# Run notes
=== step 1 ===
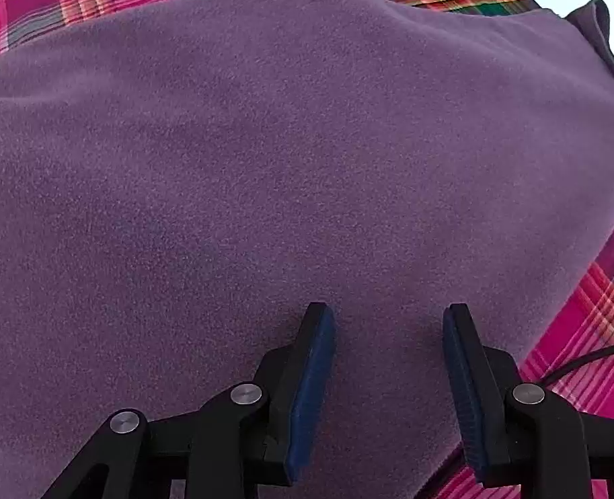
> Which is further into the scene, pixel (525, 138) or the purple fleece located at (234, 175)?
Pixel (525, 138) is more distant.
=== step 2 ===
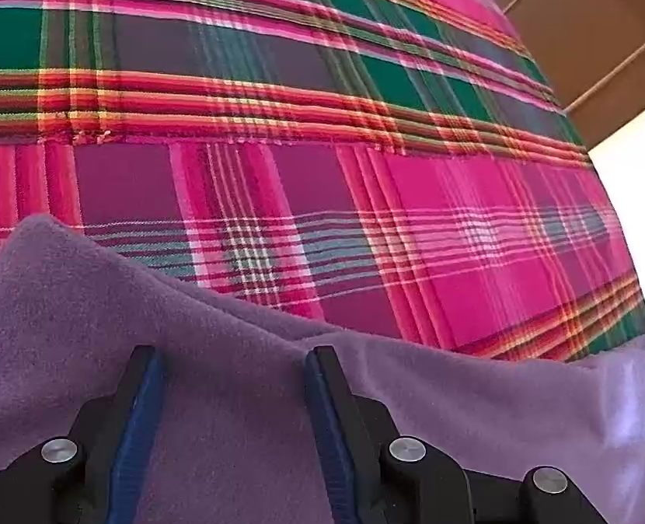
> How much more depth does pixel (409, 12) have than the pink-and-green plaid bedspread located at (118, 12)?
My estimate is 157 millimetres.
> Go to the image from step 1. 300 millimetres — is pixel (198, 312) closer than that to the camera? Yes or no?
yes
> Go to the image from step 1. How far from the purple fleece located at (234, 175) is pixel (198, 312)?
They're about 44 millimetres apart.
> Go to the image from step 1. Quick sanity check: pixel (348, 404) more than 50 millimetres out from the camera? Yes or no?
yes
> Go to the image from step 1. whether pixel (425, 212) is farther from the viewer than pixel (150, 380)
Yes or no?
yes
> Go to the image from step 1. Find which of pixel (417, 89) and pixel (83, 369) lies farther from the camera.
That's pixel (417, 89).
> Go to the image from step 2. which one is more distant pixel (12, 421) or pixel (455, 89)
The farther one is pixel (455, 89).
